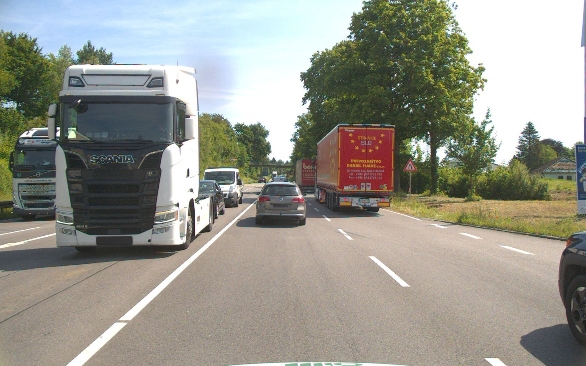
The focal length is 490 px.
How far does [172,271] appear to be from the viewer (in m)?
8.23

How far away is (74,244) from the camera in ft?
31.0

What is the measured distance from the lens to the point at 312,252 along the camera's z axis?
10.7 meters

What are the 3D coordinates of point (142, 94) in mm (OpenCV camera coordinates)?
(-2997, -1582, 9542)

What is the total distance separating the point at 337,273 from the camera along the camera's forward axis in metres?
8.34

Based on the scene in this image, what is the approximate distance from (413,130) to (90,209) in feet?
106

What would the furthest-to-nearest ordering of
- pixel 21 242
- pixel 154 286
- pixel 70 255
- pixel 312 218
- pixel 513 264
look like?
pixel 312 218, pixel 21 242, pixel 70 255, pixel 513 264, pixel 154 286

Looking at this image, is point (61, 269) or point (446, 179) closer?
point (61, 269)

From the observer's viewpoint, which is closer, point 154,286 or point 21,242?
point 154,286

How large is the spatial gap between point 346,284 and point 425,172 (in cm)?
4226

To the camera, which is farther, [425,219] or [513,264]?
[425,219]

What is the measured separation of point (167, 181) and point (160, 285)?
2.91m

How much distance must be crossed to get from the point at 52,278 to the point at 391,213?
17.9 meters

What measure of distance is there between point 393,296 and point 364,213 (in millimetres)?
17045

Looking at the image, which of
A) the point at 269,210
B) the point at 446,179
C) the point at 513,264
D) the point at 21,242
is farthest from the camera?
the point at 446,179

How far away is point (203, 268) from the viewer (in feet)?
27.9

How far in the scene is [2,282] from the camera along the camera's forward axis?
24.7 ft

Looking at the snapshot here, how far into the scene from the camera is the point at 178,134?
32.4ft

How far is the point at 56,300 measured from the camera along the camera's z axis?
6.21 metres

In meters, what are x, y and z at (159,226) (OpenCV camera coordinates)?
(-2.68, 0.85, 9.56)

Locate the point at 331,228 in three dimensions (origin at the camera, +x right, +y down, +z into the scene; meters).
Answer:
(1.11, 1.53, 16.19)

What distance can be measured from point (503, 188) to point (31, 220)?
3844 cm

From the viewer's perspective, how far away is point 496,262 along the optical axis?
9.80m
